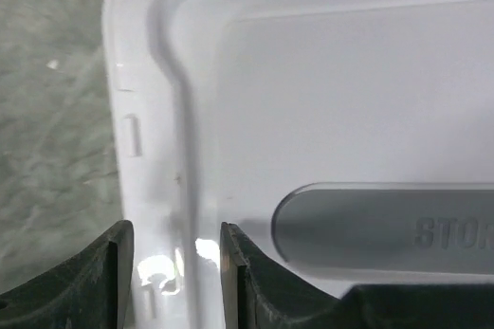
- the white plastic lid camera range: 14.5 centimeters
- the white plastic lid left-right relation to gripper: right
